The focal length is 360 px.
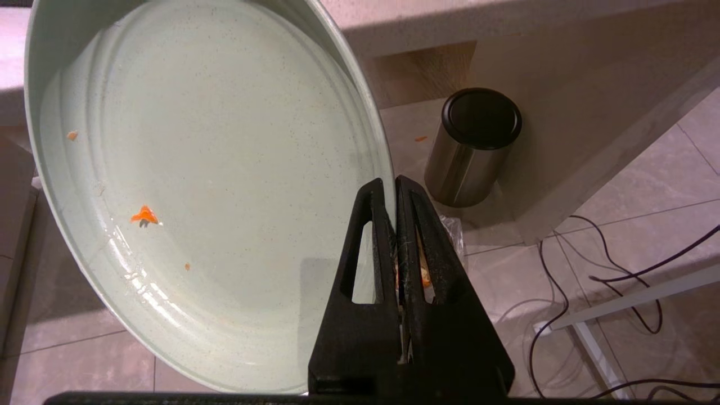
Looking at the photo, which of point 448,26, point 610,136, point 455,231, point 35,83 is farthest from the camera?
point 455,231

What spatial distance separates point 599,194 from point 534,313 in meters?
0.477

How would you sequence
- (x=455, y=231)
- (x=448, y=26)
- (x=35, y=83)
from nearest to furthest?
1. (x=35, y=83)
2. (x=448, y=26)
3. (x=455, y=231)

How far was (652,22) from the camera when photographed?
0.582 m

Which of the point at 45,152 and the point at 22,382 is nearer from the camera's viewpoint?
the point at 45,152

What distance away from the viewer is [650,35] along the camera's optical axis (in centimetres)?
58.9

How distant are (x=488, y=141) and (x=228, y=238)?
851mm

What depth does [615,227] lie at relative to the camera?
1137 mm

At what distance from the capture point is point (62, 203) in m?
0.190

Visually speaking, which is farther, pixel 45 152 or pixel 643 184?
pixel 643 184

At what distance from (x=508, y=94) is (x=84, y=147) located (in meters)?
1.051

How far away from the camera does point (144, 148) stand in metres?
0.189

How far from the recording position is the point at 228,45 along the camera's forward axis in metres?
0.155

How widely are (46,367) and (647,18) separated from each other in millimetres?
1605

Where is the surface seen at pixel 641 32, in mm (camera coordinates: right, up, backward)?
(473, 289, -603)

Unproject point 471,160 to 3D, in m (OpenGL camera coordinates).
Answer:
(0.293, 0.118, -0.966)

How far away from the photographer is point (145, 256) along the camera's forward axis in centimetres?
20.2

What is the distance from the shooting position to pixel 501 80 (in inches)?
41.79

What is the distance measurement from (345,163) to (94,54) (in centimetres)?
13.1

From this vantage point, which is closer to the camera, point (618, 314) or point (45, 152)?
point (45, 152)

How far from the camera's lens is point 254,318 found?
7.52 inches

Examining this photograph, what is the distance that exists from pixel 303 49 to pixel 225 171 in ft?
0.236

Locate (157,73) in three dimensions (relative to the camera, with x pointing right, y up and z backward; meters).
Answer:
(-0.096, 0.062, -0.171)
